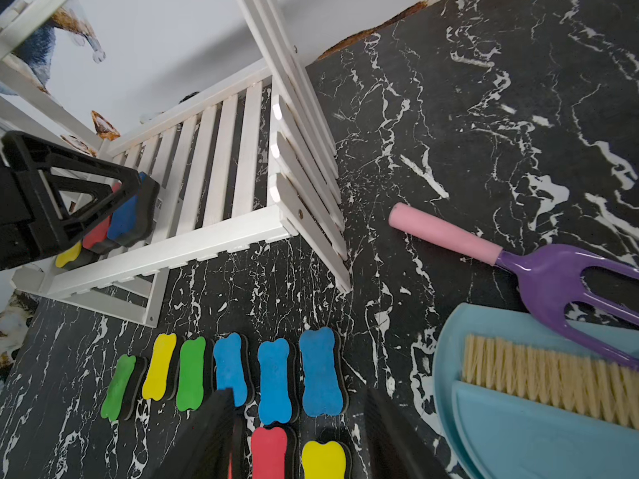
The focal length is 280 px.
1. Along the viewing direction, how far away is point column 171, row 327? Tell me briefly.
In camera coordinates, point column 171, row 327 has a depth of 15.0 inches.
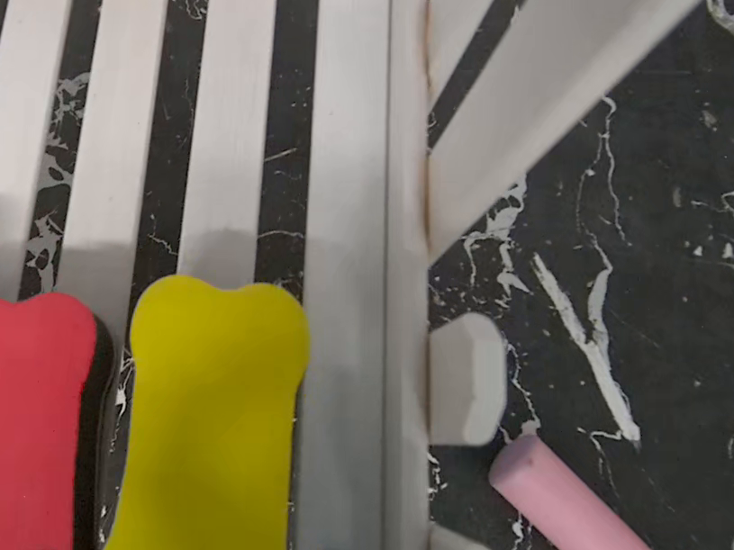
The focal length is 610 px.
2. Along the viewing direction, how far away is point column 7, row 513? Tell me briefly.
In camera coordinates, point column 7, row 513 has a depth of 4.4 inches.
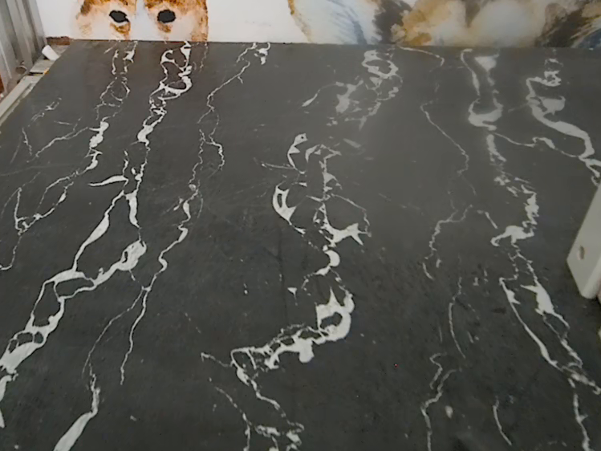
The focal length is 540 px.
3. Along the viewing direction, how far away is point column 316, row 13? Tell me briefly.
In camera coordinates, point column 316, row 13 has a depth of 18.1 inches.
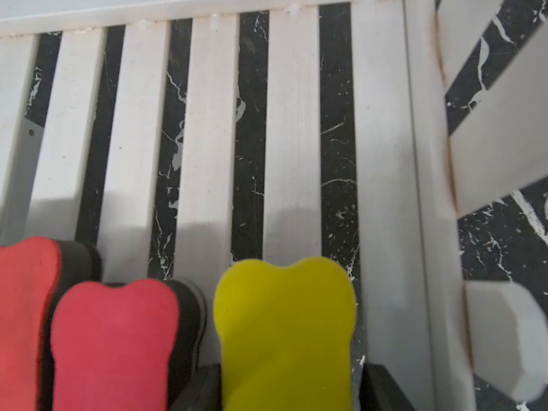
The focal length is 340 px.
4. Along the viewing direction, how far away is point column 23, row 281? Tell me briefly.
In camera coordinates, point column 23, row 281 has a depth of 4.4 inches.
